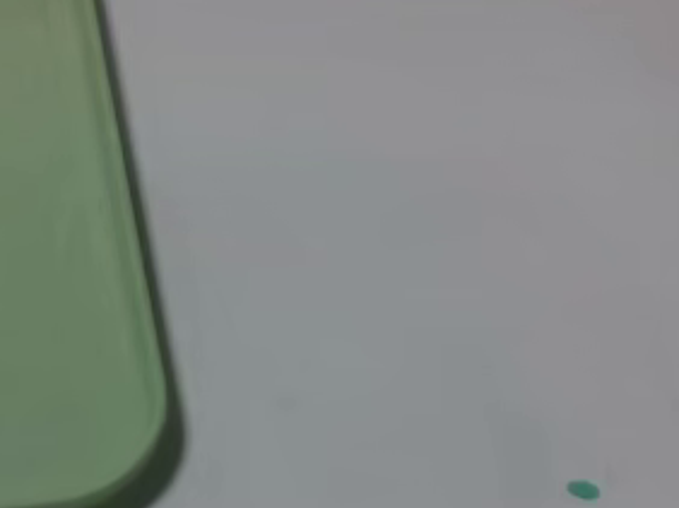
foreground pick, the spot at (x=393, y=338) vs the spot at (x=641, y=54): The spot at (x=393, y=338)
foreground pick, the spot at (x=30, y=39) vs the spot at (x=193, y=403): The spot at (x=193, y=403)
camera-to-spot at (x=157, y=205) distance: 45.1 cm
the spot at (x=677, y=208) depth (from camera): 47.2 cm
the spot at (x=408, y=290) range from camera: 44.2 cm
